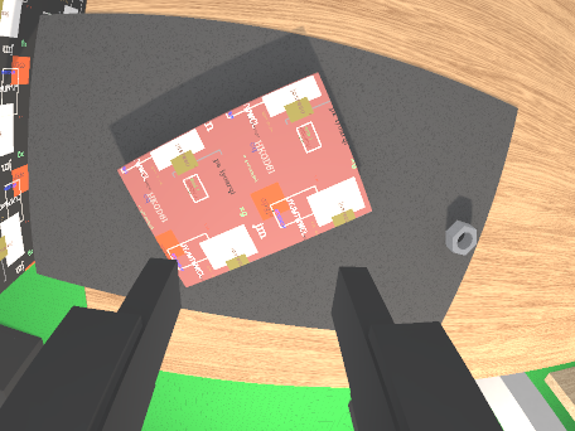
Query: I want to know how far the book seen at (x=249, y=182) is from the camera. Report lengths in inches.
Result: About 13.9 inches.
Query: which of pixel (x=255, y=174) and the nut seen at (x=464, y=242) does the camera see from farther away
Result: The more distant is the nut seen at (x=464, y=242).
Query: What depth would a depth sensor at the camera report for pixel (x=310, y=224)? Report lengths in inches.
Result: Roughly 14.7 inches from the viewpoint.
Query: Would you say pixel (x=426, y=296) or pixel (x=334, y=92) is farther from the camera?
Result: That's pixel (x=426, y=296).
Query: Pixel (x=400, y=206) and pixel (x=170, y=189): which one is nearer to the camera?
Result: pixel (x=170, y=189)
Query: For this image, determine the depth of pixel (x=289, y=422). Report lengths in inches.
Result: It's about 70.0 inches away.
